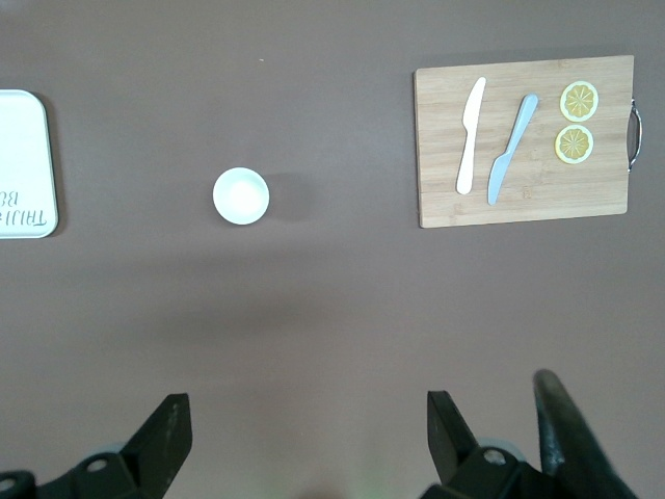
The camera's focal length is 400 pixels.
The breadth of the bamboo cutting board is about 12.9 in.
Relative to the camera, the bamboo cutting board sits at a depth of 24.2 in.
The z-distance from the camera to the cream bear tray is 24.1 in.
